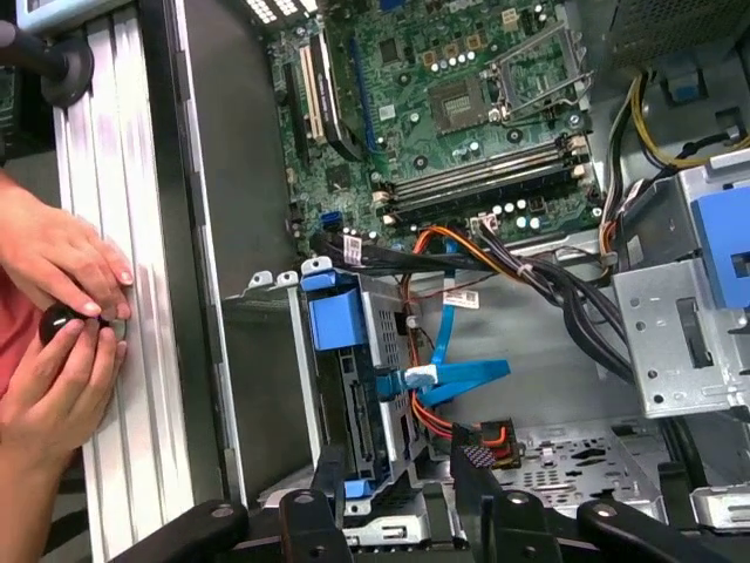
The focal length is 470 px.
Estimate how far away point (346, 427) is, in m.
0.239
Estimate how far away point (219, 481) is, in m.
0.235
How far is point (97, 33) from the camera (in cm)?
53.4
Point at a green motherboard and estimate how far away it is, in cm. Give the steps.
Pixel: (430, 122)
Edges: (282, 137), (580, 105)
Size in pixels = √((580 − 282)² + (137 − 105)²) = 300 px
Physical size ≈ 25.0 cm
Depth = focal length × physical size ÷ size in pixels = 470 × 25.0 ÷ 300 = 39.2 cm
